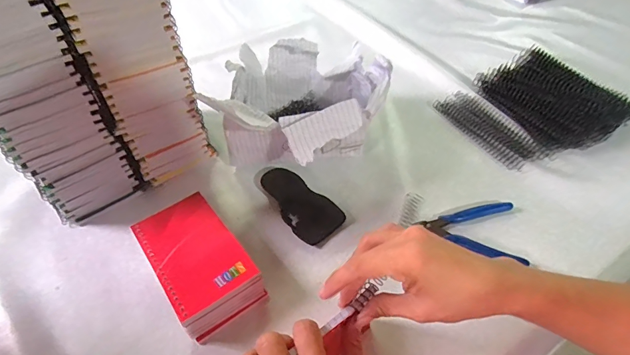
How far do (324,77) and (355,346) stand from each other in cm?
37.6

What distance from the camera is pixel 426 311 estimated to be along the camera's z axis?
0.904ft

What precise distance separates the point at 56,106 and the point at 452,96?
527 millimetres

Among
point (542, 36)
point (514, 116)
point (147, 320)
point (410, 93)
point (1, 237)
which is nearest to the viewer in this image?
point (147, 320)

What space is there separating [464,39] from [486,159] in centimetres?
33.5

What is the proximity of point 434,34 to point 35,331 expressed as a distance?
79.0cm

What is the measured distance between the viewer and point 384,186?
496 millimetres

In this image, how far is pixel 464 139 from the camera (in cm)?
54.0

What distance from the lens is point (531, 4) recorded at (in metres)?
0.805

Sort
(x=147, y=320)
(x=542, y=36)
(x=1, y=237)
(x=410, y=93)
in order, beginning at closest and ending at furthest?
(x=147, y=320), (x=1, y=237), (x=410, y=93), (x=542, y=36)

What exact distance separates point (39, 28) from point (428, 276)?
0.380 m

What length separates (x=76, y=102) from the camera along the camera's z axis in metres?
0.380

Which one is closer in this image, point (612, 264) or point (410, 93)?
point (612, 264)

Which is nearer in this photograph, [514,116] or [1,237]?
[1,237]

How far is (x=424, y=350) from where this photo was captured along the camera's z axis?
0.357 m

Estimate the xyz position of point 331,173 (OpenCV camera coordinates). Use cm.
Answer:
(2.3, -0.6, 50.2)

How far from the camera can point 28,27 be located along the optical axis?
0.322m

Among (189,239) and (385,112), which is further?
(385,112)

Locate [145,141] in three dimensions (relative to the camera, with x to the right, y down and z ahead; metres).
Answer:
(-0.201, -0.043, 0.447)

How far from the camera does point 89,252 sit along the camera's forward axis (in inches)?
16.92

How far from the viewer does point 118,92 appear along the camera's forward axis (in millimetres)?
389

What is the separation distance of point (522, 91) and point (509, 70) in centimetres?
4.8

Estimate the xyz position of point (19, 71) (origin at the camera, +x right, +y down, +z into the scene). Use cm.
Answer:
(-26.3, -9.5, 33.6)
